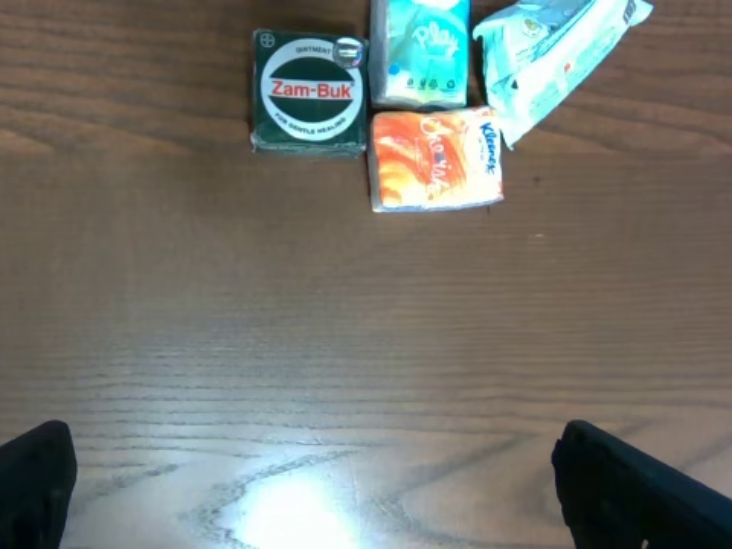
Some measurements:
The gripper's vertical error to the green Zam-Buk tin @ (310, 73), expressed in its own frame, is 5 centimeters up.
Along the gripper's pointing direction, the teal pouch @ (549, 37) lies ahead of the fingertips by 23 centimeters.
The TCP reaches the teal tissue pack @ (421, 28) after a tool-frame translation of 6 centimeters to the right, 8 centimeters up and 23 centimeters forward.
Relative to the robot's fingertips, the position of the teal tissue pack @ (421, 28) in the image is higher.
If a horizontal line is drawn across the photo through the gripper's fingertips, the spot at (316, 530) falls below it.
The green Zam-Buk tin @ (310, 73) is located 23 centimeters from the end effector's fingertips.
